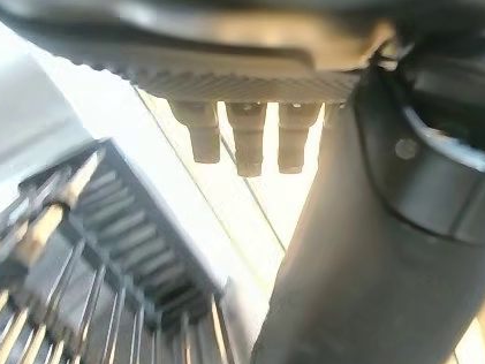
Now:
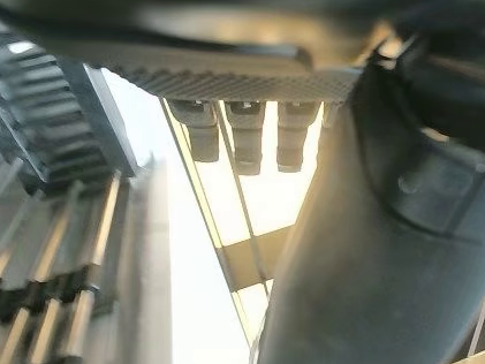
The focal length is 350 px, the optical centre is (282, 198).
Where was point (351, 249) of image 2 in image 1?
on the gripper
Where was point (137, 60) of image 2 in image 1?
on the gripper
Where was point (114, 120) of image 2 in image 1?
[202, 259]
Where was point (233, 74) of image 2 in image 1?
on the gripper
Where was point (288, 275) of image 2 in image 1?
on the gripper
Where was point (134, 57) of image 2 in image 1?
on the gripper
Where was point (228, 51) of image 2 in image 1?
on the gripper
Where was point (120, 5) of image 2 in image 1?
on the gripper
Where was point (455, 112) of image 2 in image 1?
on the gripper
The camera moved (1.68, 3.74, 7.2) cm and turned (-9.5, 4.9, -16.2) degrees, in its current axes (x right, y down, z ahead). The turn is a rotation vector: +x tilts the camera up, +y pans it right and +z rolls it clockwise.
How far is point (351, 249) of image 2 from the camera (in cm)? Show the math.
Same point in image 1: it moves with the camera, so can't triangulate
Depth ≈ 6.6 cm
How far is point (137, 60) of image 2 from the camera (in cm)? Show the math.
Same point in image 1: it moves with the camera, so can't triangulate
Depth ≈ 6.2 cm
